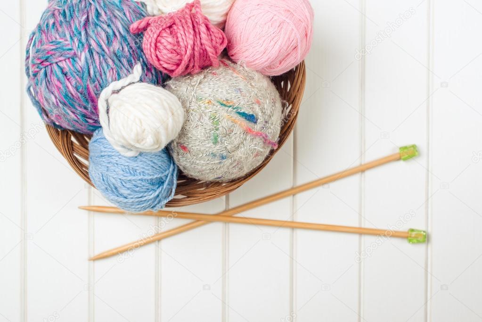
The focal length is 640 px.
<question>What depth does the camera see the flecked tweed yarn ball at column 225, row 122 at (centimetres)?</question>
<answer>roughly 40.6 centimeters</answer>
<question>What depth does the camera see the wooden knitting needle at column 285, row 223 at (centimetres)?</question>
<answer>roughly 49.8 centimeters</answer>
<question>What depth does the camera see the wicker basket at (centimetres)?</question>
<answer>roughly 46.0 centimeters</answer>
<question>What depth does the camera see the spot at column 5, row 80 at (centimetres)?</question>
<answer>roughly 50.9 centimeters</answer>
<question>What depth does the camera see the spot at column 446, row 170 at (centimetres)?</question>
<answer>roughly 50.7 centimeters</answer>
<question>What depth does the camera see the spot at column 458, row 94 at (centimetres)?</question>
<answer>roughly 50.5 centimeters</answer>
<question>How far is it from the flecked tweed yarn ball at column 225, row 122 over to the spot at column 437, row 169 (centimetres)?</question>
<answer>roughly 19.6 centimeters</answer>
